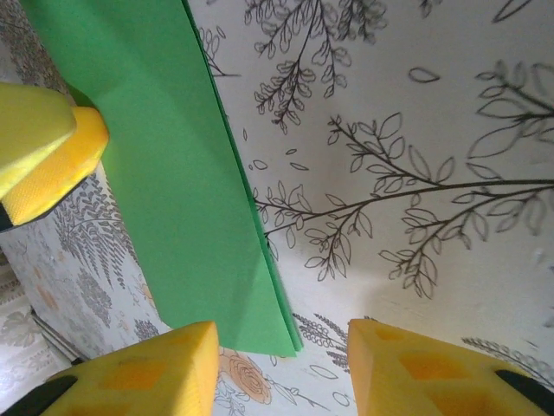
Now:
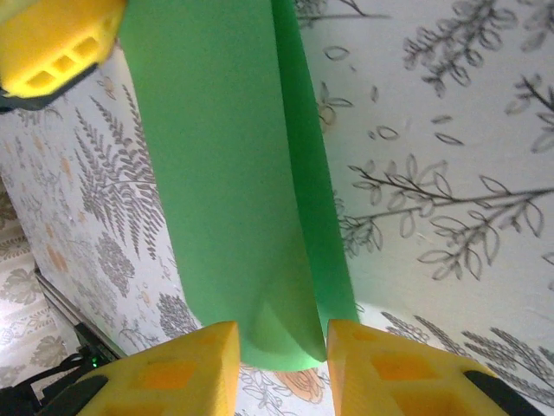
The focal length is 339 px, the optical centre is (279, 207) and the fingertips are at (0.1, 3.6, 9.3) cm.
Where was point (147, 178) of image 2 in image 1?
[105, 215]
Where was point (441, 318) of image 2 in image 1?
[331, 313]
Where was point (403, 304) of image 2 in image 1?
[305, 305]
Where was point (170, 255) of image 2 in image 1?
[136, 283]
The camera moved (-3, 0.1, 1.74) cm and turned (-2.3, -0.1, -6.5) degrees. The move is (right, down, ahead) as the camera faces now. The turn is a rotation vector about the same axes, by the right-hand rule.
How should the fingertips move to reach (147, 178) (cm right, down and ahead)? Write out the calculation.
Same point in image 1: (105, 215)
Lens distortion: small
Corrected for the turn = (105, 215) rotated by (2.3, 0.1, 6.5) degrees = (107, 182)
Disparity in x = 107 - 147 = -40 px
Pixels from centre = 107 - 279 = -172 px
Depth = (focal length × move right - pixels from centre × move ahead) / disparity = (339 × (-3) - (-172) × 1.74) / (-40) = (-1017 - (-299.28)) / (-40) = -717.72 / (-40) = 17.9 cm
Right of the camera = (x - centre x) × depth / focal length = (147 - 279) × 17.9 / 339 = -7.0 cm
Down from the camera = (y - centre y) × depth / focal length = (178 - 207) × 17.9 / 339 = -1.5 cm
From the fingertips = (right, down, depth) - fingertips = (-7.0, -1.5, 17.9) - (0.1, 3.6, 9.3) = (-7.1, -5.1, 8.6) cm
Would closing now pinch that exact spot? no
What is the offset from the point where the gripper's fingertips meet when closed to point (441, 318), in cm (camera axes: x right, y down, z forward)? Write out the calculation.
Same point in image 1: (331, 313)
Lens distortion: small
Corrected for the turn = (331, 313) rotated by (2.3, 0.1, 6.5) degrees = (320, 303)
Disparity in x = 320 - 441 = -121 px
Pixels from centre = 320 - 279 = 41 px
Depth = (focal length × move right - pixels from centre × move ahead) / disparity = (339 × (-3) - 41 × 1.74) / (-121) = (-1017 - 71.34) / (-121) = -1088.34 / (-121) = 9.0 cm
Right of the camera = (x - centre x) × depth / focal length = (441 - 279) × 9.0 / 339 = 4.3 cm
Down from the camera = (y - centre y) × depth / focal length = (318 - 207) × 9.0 / 339 = 2.9 cm
From the fingertips = (right, down, depth) - fingertips = (4.3, 2.9, 9.0) - (0.1, 3.6, 9.3) = (4.2, -0.7, -0.3) cm
Would closing now pinch that exact spot? maybe
